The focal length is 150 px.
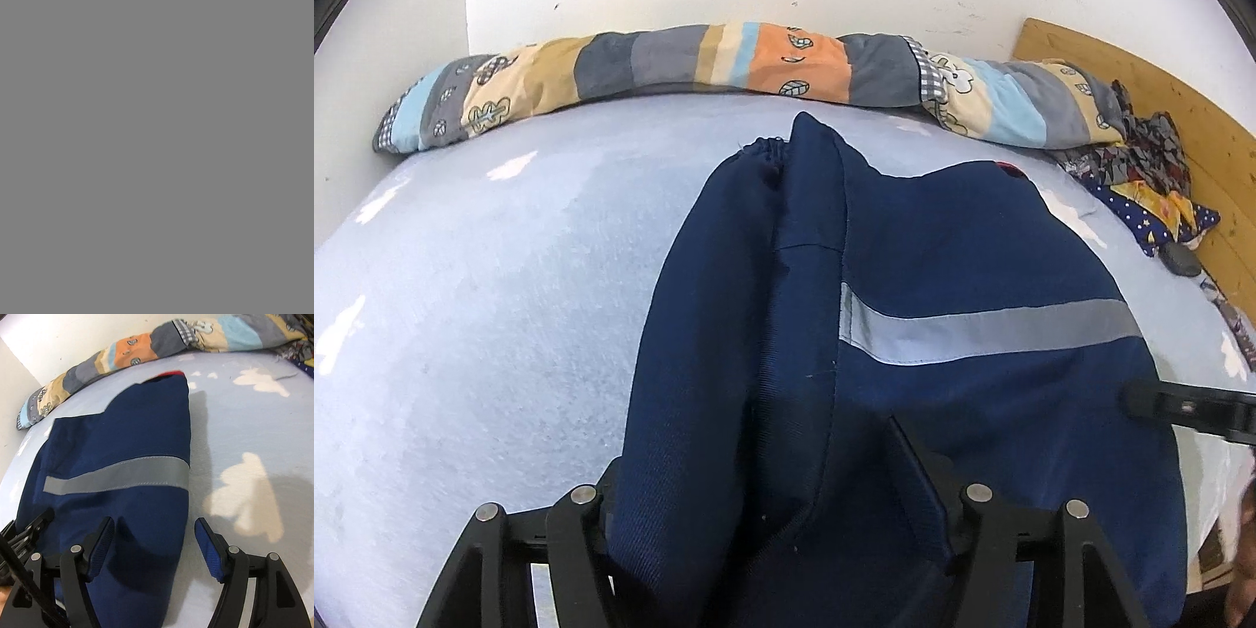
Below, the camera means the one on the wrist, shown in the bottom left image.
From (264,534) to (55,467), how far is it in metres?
0.27

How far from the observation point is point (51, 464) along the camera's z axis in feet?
0.63

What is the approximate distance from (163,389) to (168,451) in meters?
0.11

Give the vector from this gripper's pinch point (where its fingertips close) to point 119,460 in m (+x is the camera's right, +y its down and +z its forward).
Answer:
(-0.034, -0.055, 0.013)

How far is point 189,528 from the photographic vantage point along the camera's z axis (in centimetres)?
12.7

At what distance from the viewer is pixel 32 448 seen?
18.18 inches

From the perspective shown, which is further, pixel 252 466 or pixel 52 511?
pixel 52 511

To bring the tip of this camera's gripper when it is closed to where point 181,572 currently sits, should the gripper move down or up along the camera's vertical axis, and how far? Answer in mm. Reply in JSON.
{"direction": "down", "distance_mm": 43}

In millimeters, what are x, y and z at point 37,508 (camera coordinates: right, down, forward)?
(-182, 53, 167)

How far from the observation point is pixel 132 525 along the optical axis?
104 millimetres

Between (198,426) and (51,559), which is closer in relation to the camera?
(51,559)

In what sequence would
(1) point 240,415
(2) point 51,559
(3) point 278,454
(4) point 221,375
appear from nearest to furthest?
(2) point 51,559
(3) point 278,454
(1) point 240,415
(4) point 221,375

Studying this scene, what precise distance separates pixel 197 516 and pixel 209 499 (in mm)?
20

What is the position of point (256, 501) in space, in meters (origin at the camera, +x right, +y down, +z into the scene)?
(0.094, 0.027, 0.115)

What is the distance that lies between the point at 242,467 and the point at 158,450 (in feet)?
0.29

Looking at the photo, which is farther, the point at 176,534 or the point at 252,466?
the point at 252,466

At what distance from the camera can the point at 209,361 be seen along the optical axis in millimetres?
336

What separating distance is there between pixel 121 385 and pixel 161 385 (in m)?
0.29

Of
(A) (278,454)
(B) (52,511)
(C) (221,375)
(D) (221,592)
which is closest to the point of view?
(D) (221,592)

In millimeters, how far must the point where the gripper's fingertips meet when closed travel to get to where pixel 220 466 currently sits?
88

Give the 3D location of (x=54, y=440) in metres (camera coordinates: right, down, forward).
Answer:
(-0.174, -0.056, 0.208)

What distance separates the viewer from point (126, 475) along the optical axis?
0.418 ft

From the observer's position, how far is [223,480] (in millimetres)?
139

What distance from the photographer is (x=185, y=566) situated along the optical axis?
10.9 centimetres

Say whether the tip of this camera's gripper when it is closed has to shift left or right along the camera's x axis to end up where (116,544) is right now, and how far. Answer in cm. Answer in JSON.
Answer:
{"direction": "left", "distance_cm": 2.9}

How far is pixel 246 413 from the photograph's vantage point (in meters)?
0.18

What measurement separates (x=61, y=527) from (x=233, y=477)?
0.20m
